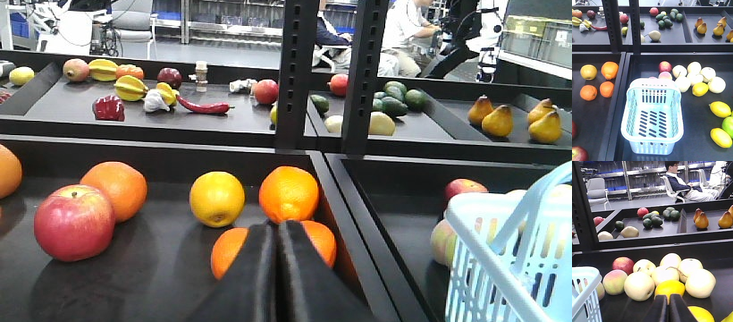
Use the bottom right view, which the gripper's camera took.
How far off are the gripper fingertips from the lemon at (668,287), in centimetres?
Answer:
43.8 centimetres.
